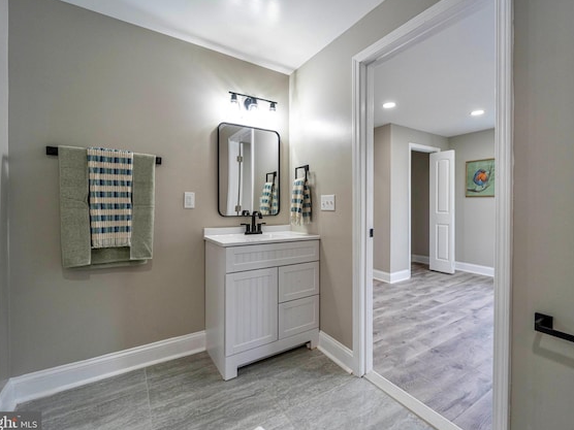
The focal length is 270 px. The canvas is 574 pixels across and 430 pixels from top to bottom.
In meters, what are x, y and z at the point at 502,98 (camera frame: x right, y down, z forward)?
(0.90, -0.48, 1.06)

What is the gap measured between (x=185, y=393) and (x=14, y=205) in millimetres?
1521

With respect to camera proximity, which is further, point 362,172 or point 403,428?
point 362,172

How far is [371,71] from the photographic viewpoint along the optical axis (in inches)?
73.2

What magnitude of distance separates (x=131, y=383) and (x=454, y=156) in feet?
17.0

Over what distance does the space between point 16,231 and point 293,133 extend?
208cm

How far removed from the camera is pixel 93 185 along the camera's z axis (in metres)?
1.78

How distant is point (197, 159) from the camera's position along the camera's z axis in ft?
7.24

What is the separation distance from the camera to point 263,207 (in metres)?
2.48

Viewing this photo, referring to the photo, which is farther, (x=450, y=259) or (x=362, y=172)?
(x=450, y=259)

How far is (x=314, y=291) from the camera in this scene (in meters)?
2.20

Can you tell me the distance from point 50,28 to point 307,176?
1958mm

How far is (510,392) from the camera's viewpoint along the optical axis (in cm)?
105

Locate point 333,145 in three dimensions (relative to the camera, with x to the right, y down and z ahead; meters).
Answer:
(0.37, -0.54, 2.07)

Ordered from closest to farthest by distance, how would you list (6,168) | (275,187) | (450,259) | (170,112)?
(6,168)
(170,112)
(275,187)
(450,259)

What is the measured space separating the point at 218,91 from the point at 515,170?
7.02 ft

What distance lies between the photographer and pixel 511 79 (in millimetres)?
1034

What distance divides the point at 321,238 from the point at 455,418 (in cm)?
138

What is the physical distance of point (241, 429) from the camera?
140cm

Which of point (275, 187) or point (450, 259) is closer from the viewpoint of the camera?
point (275, 187)

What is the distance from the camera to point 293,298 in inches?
82.4

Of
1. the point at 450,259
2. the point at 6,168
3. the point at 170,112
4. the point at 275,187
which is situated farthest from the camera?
the point at 450,259

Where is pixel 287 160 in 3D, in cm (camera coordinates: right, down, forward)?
(1, -54, 261)
